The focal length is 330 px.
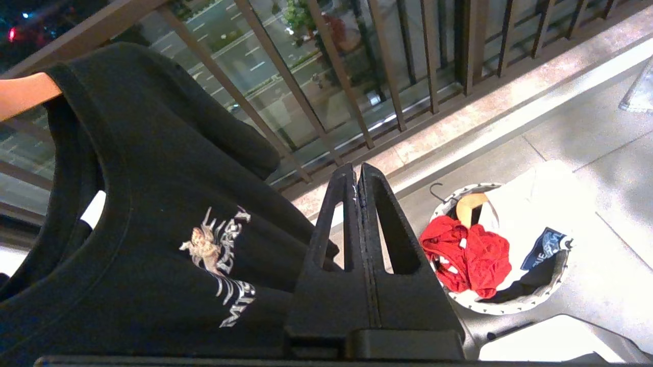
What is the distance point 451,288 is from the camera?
36.05 inches
